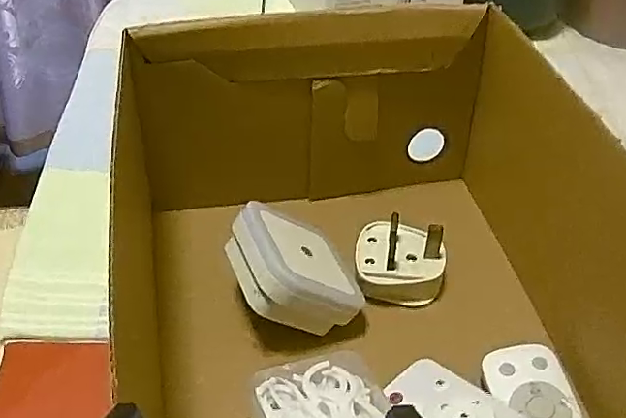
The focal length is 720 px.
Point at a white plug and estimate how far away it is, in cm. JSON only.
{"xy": [397, 263], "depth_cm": 38.7}
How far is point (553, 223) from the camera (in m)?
0.35
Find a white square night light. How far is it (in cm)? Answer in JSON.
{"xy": [296, 268], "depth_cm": 34.3}
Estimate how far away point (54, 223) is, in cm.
45.1
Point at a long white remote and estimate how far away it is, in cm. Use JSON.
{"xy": [446, 394], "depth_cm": 32.7}
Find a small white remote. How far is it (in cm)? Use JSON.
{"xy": [528, 394], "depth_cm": 32.4}
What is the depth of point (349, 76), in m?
0.40
